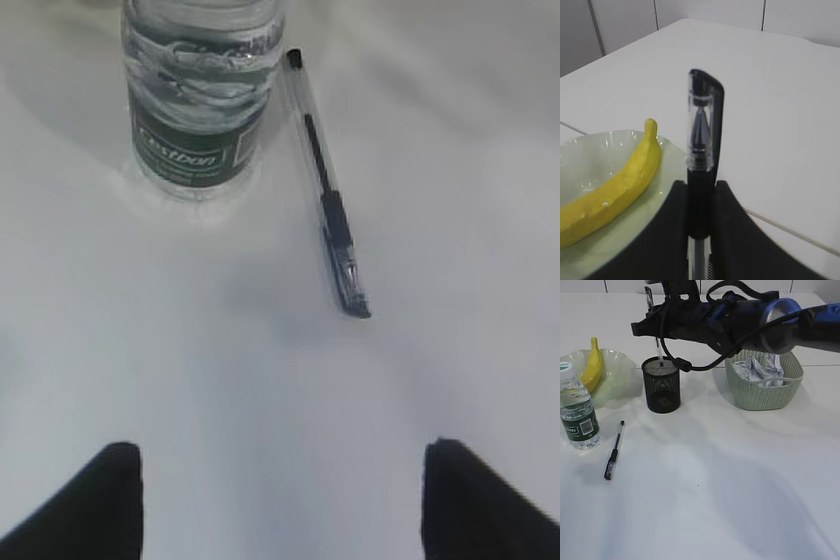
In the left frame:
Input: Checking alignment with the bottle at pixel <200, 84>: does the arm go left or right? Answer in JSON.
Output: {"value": "left"}
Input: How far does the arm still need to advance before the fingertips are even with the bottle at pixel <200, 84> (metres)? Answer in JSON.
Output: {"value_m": 0.157}
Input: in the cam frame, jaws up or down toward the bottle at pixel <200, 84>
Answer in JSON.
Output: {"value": "up"}
